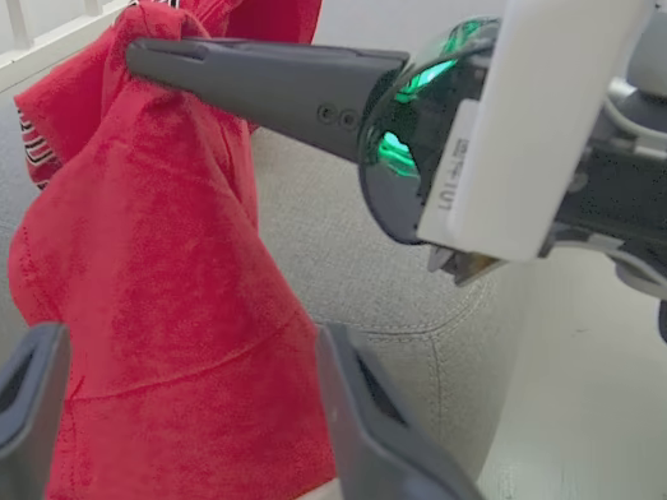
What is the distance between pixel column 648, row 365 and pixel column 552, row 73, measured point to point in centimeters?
Somewhere around 84.7 cm.

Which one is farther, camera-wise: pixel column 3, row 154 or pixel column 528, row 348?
It's pixel column 528, row 348.

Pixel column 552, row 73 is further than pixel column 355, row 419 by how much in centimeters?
5.1 cm farther.

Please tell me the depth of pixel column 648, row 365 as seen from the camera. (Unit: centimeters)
88.9 cm, roughly.

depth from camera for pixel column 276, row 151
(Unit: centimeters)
Approximately 51.2 cm.

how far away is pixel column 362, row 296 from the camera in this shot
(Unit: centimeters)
Its depth is about 41.4 cm.

